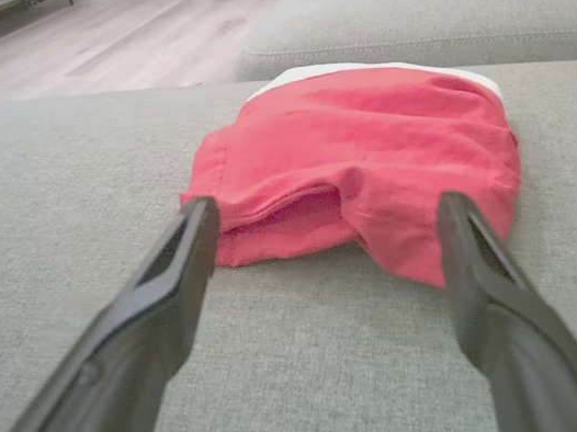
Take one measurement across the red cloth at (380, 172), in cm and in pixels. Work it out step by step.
Actual size ≈ 15.9 cm
Endpoints: (197, 155), (518, 186)
Size in pixels = sqrt((518 - 197)^2 + (186 - 155)^2) = 322 px
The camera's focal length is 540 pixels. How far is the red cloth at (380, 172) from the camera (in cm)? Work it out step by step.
Depth = focal length * actual size / size in pixels = 540 * 15.9 / 322 = 26.7 cm
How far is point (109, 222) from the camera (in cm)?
30.6
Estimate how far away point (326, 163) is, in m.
0.255
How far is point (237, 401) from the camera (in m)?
0.202
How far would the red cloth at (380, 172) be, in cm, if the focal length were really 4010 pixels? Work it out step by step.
Depth = focal length * actual size / size in pixels = 4010 * 15.9 / 322 = 198.0 cm
